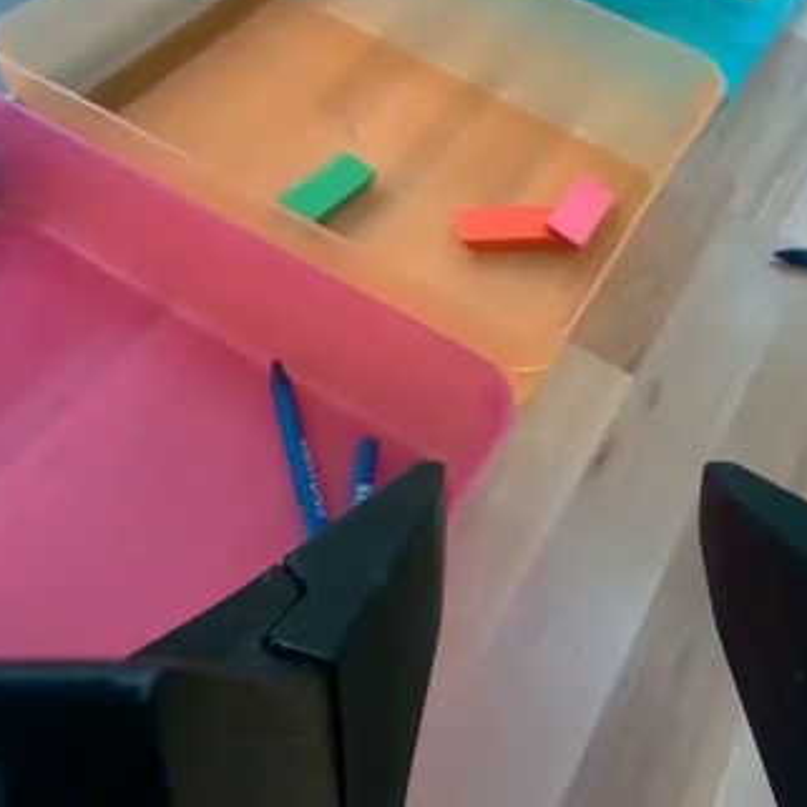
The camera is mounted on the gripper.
After flipping this image so left swaps with right, is the pink bin @ column 1, row 328 on the left or right? Answer: Right
Suppose you stand behind the camera facing the same way. Which shoulder, right or left, is the pink bin @ column 1, row 328 closer to? Answer: Left
Suppose the robot is aiming for the green eraser @ column 343, row 177 but is positioned above the pink eraser @ column 584, row 204 by mistake. To fix this, should it move left or right? Answer: Left
Going to the pink eraser @ column 584, row 204 after the green eraser @ column 343, row 177, would the gripper head right or left? Answer: Right
